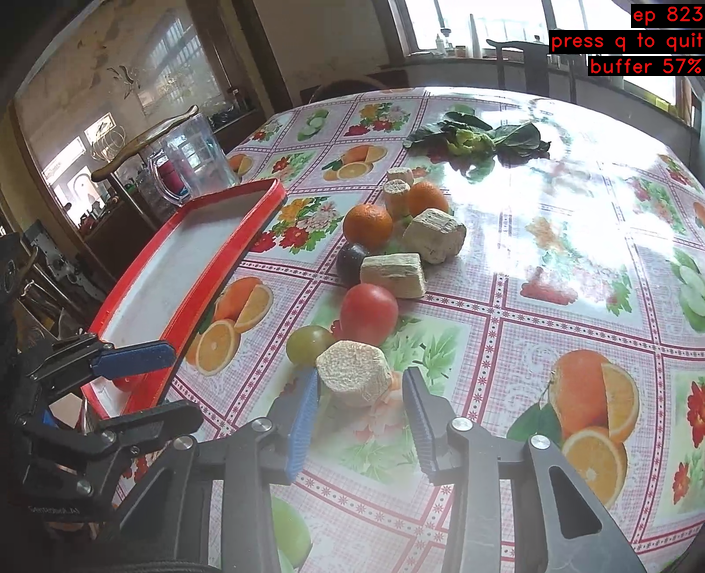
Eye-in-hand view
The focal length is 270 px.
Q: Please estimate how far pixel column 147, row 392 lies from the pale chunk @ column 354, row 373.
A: 159 mm
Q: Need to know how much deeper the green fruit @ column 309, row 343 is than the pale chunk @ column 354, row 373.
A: 23 mm
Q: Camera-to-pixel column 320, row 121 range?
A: 390 mm
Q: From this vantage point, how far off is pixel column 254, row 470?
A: 58 mm
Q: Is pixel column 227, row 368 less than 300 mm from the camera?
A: yes
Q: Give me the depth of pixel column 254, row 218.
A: 240 mm
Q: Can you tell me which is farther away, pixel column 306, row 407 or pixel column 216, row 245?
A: pixel column 216, row 245
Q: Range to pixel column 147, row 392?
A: 144 mm
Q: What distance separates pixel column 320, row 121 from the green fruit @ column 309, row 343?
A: 422 mm
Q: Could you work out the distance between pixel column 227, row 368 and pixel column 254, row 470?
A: 125 mm
